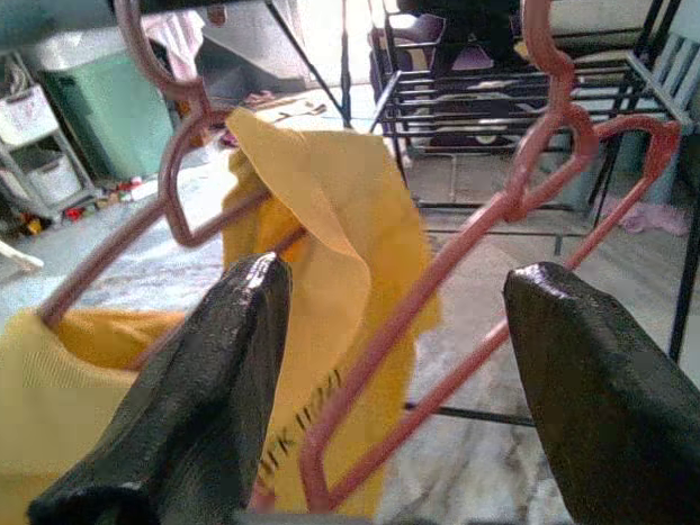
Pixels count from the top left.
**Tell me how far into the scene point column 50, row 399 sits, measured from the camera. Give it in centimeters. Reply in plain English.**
Looking through the camera, point column 50, row 399 is about 19.2 cm away.

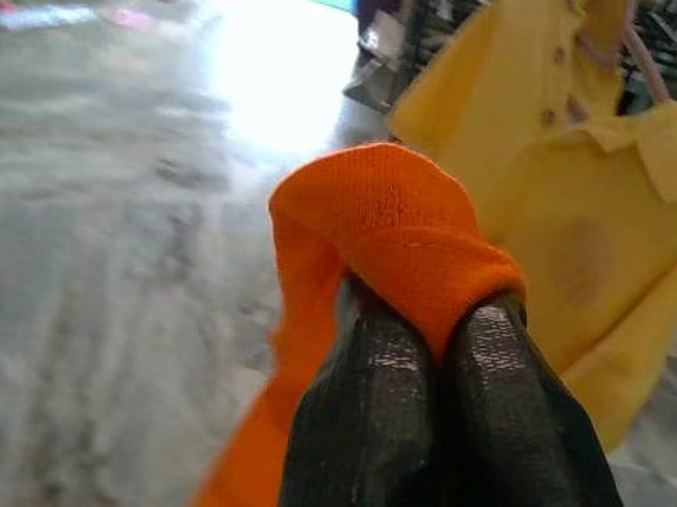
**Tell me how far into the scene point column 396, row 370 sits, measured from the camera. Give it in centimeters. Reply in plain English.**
Looking through the camera, point column 396, row 370 is about 6.3 cm away.

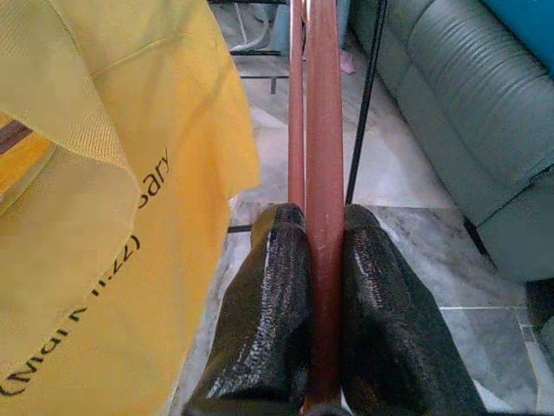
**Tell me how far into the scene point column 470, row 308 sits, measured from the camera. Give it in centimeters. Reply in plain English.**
Looking through the camera, point column 470, row 308 is about 89.4 cm away.

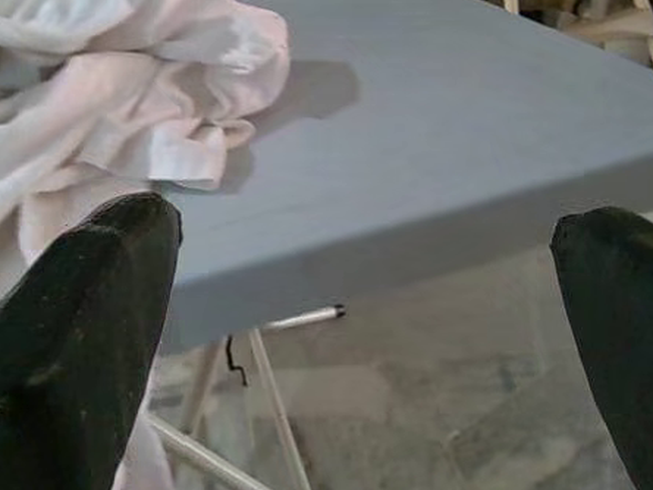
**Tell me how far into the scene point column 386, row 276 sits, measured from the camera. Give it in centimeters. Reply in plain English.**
Looking through the camera, point column 386, row 276 is about 30.5 cm away.

